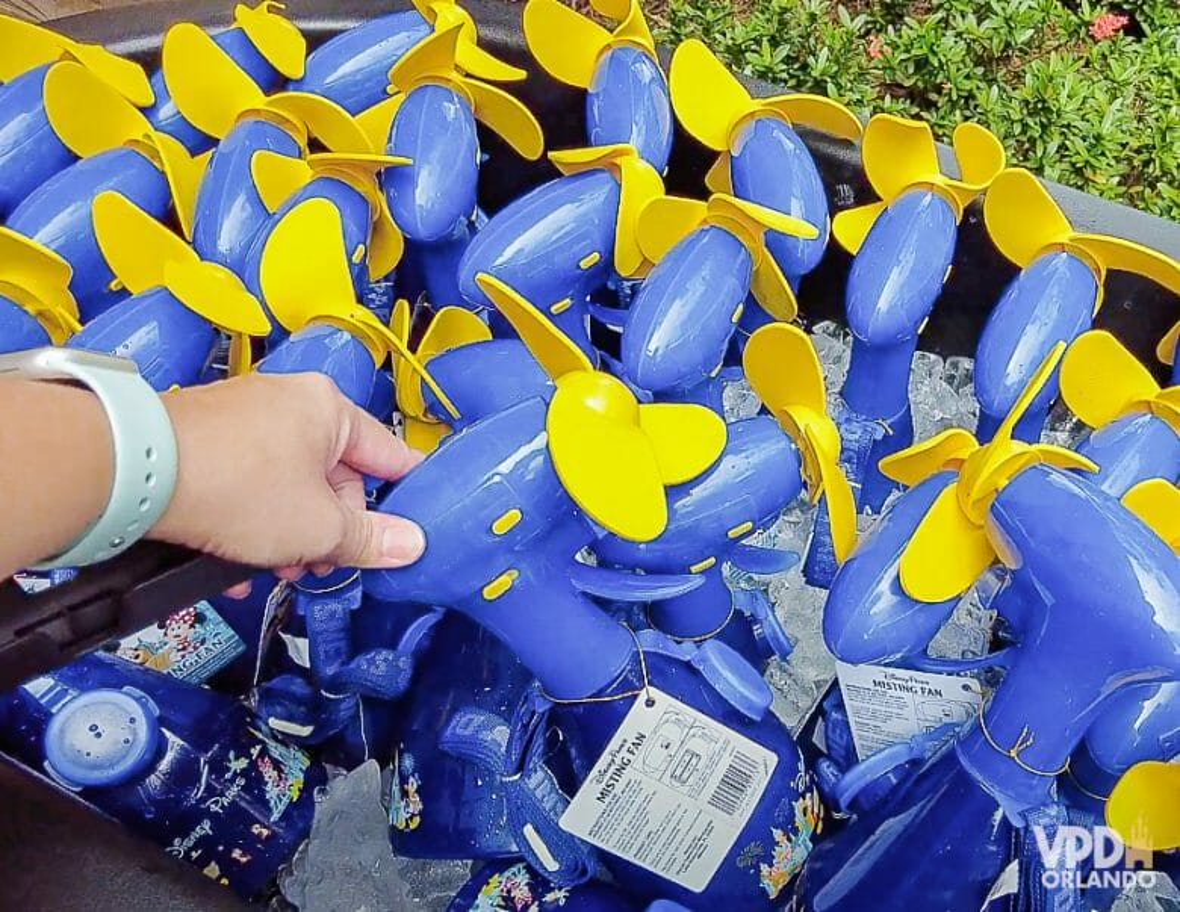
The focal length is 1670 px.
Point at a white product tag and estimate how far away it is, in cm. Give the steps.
Pixel: (670, 791)
Opposite edges: (580, 837), (760, 744)
Apparent span = √((760 - 580)² + (837 - 744)²) = 203 px
Physical span ≈ 7.9 cm
Distance = focal length · physical span / apparent span = 1670 · 7.9 / 203 = 65.0 cm
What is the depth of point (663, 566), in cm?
64.0
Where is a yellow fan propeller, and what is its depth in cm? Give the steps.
Pixel: (611, 430)
Opposite edges: (481, 276), (666, 527)
Apparent span = √((666 - 481)² + (527 - 276)²) = 312 px
Physical span ≈ 11.0 cm
Distance = focal length · physical span / apparent span = 1670 · 11.0 / 312 = 58.9 cm
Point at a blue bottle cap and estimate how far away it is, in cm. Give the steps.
Pixel: (102, 738)
Opposite edges: (46, 761), (156, 714)
Apparent span = √((156 - 46)² + (761 - 714)²) = 120 px
Physical span ≈ 4.7 cm
Distance = focal length · physical span / apparent span = 1670 · 4.7 / 120 = 65.4 cm
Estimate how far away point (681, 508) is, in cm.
61.9
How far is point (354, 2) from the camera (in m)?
0.867
